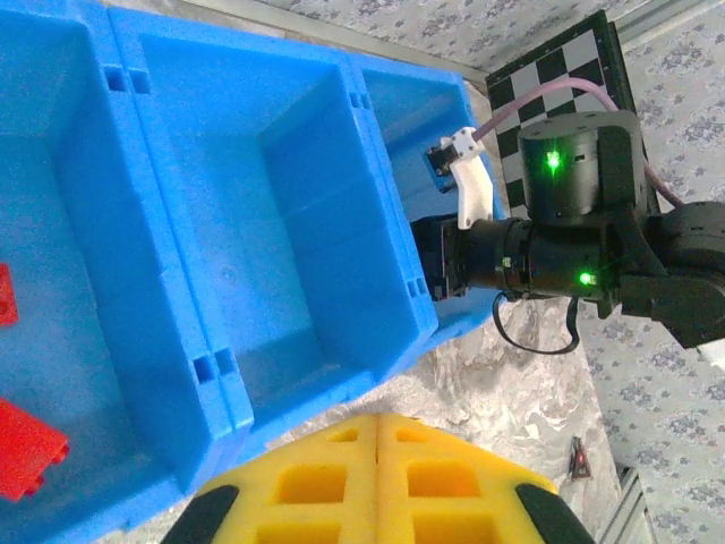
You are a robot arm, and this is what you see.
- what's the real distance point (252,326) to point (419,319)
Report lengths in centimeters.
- Roughly 12.8 cm.
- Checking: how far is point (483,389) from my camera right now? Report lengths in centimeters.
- It's 52.8 cm away.
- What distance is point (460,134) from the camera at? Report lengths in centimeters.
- The camera is 34.2 cm from point (460,134).
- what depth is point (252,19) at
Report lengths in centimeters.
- 41.8 cm from the camera.
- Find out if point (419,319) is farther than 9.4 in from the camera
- yes
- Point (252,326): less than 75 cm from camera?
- yes
